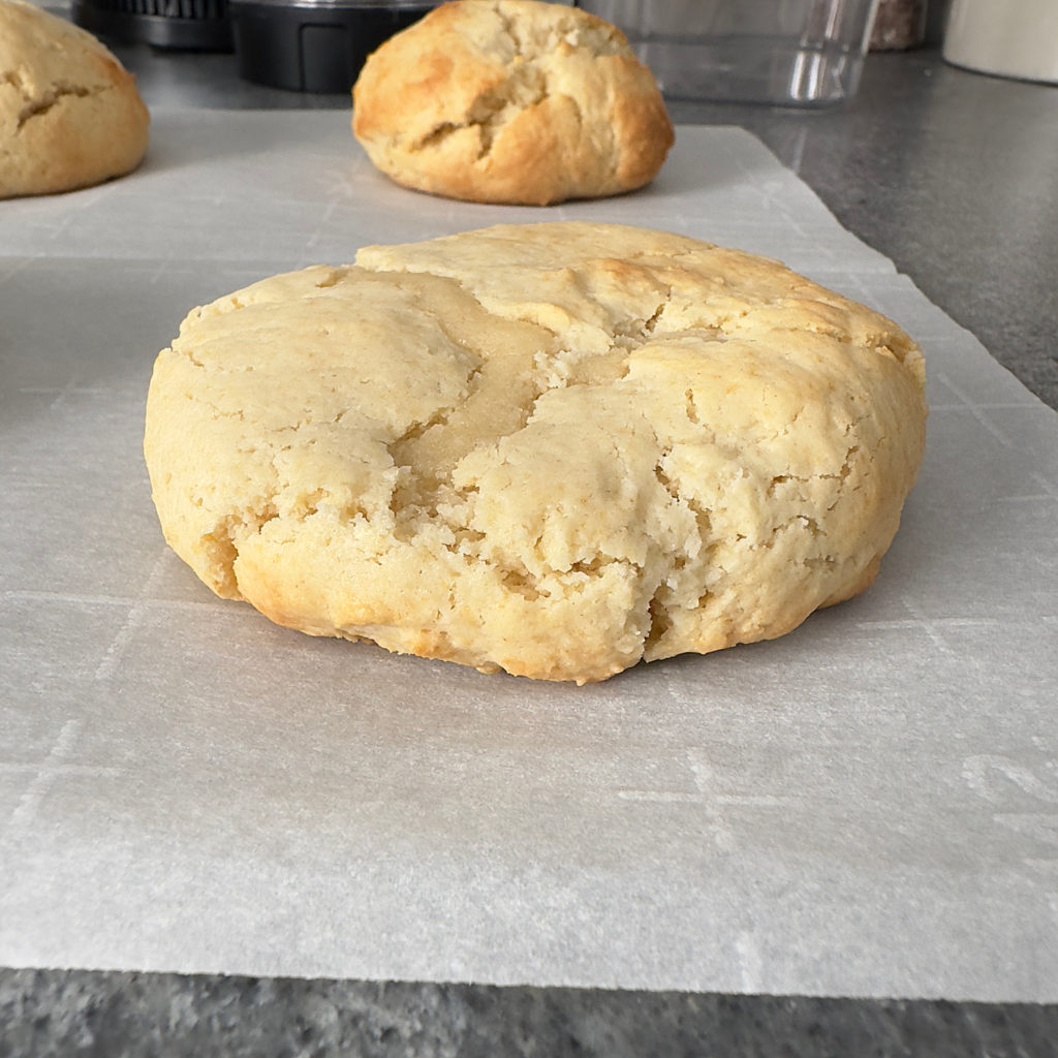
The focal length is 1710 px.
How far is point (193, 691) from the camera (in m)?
0.18
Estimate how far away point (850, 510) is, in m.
0.20
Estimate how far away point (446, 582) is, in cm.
18.2
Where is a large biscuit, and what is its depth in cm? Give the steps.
Pixel: (536, 445)
Endpoints: (145, 450), (923, 440)
Span in the image = √((923 − 145)² + (450 − 440)²) = 778 px
Physical span ≈ 8.8 cm
Depth = focal length × physical span / span in the image = 1710 × 8.8 / 778 = 19.3 cm
